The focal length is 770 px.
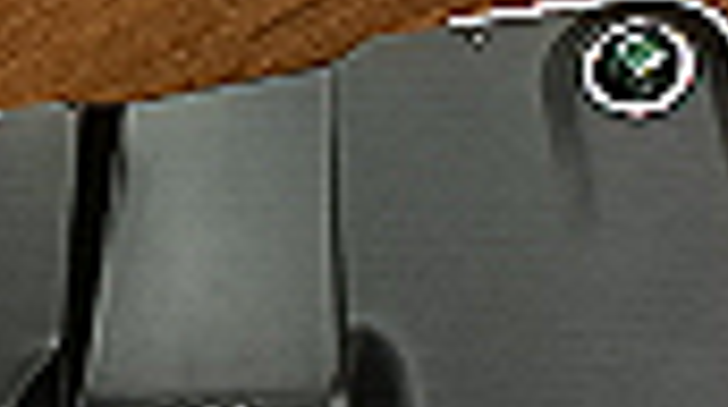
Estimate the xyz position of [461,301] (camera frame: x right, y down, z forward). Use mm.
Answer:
(51, 53, 421)

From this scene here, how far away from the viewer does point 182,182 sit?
51.4 cm

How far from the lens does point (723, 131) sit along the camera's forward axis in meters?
0.414

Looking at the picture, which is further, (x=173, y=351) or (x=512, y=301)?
(x=173, y=351)

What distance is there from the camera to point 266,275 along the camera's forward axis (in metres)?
0.475

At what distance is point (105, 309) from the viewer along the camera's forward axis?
499 mm

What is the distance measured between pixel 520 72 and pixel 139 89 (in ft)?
1.575

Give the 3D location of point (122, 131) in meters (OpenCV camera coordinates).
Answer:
(-0.174, -0.052, 0.537)

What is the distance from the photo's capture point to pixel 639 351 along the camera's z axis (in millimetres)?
404

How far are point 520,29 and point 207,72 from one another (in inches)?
16.28

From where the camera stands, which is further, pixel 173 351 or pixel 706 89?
pixel 173 351

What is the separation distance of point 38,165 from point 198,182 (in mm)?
118

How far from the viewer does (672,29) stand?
0.429m

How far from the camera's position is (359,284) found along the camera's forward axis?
43.2 centimetres

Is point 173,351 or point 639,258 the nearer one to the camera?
point 639,258

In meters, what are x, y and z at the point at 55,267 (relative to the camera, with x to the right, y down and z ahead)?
(-0.206, 0.043, 0.492)

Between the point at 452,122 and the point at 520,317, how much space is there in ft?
0.380

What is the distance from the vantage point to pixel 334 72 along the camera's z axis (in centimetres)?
48.4

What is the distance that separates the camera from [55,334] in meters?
0.478

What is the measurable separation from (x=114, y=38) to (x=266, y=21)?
0.583 feet

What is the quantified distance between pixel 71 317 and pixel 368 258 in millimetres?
205
